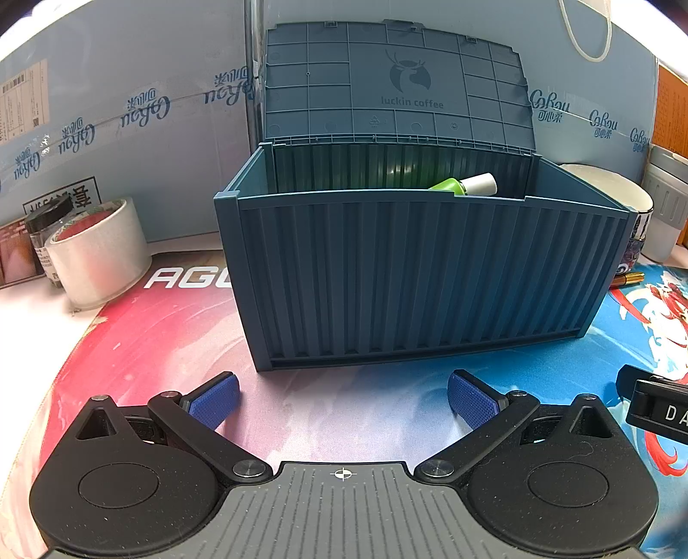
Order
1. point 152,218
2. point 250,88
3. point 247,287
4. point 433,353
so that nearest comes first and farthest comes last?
point 247,287, point 433,353, point 250,88, point 152,218

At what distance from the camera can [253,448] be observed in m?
0.128

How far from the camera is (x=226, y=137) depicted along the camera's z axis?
0.797 feet

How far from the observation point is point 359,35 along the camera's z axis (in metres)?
0.175

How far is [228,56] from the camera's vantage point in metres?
0.198

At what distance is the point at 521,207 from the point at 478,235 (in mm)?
23

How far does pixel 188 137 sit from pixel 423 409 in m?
0.279

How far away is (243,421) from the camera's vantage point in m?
0.139

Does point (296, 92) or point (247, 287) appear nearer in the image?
point (247, 287)

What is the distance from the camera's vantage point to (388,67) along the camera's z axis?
18.3cm

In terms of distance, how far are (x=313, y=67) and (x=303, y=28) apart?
0.039 metres

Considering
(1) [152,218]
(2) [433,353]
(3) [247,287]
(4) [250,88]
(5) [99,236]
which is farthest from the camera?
(1) [152,218]

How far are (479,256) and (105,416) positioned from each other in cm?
15.4

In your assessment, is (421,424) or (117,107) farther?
(117,107)

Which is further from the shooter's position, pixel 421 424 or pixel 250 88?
pixel 250 88

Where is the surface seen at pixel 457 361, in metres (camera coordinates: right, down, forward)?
(0.061, 0.035, 0.164)

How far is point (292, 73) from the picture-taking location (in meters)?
0.179

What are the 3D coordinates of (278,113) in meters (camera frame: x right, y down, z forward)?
(-0.044, -0.121, 0.185)

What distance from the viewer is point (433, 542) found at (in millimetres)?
40

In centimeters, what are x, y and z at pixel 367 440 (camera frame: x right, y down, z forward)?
(1.0, 6.4, 13.1)

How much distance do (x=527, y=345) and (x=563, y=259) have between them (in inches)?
2.38

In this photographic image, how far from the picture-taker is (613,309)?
0.636 feet

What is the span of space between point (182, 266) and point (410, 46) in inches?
9.93
